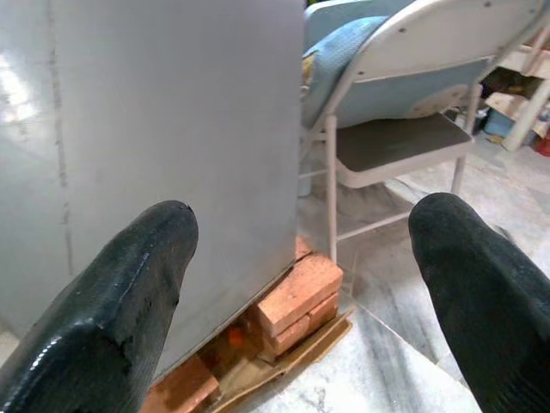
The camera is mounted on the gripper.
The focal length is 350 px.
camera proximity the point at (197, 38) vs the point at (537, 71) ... The point at (197, 38).
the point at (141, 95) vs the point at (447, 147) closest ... The point at (141, 95).
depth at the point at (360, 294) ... 931 mm.
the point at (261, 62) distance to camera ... 417 mm.
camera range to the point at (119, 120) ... 318 mm.
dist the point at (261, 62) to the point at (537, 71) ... 1295 mm.
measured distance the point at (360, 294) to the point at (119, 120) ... 784 mm.
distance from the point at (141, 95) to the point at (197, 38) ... 79 mm.
